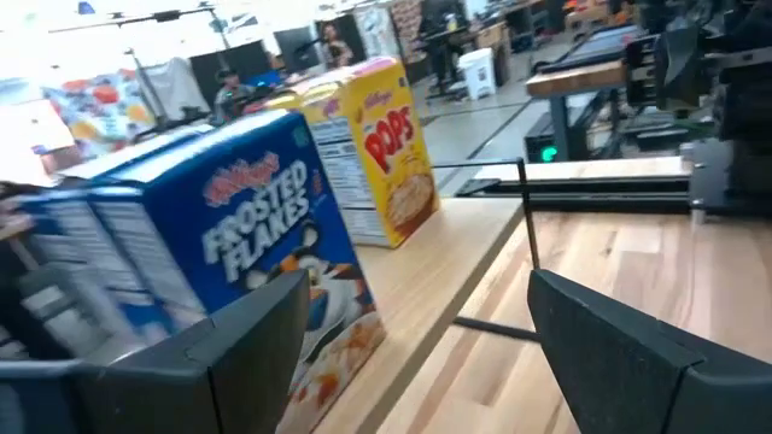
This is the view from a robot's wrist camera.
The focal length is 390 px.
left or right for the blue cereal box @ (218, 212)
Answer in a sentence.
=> Measured against the claw, the blue cereal box @ (218, 212) lies left.
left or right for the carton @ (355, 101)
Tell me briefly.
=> Measured against the claw, the carton @ (355, 101) lies left.
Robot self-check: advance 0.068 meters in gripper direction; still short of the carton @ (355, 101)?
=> yes
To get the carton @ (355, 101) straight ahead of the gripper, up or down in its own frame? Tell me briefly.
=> Move the gripper up.
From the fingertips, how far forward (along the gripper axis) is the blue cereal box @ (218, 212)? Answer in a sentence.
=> The remaining forward travel before the fingers are even with the blue cereal box @ (218, 212) is 1.1 inches.
